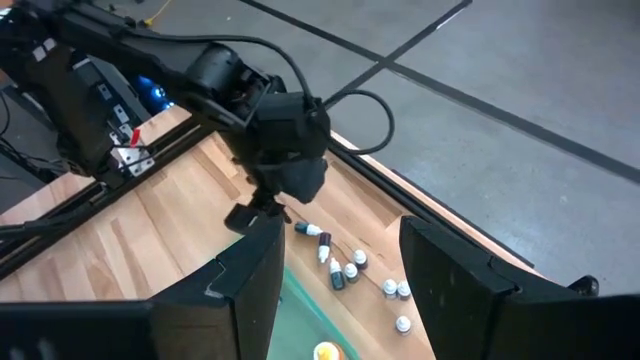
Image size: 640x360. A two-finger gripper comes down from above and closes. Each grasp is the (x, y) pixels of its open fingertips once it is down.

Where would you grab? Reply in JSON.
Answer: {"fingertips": [[376, 292], [413, 291]]}

